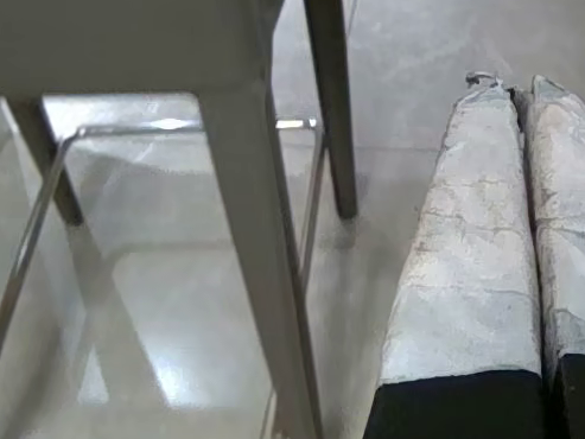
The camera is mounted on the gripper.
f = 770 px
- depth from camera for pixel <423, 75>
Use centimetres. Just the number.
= 136.2
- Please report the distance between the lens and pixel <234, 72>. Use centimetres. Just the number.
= 45.5
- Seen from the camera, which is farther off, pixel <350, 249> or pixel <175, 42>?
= pixel <350, 249>
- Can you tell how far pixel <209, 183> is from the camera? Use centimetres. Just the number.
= 120.7
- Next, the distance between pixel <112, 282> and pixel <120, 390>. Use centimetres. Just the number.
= 16.9
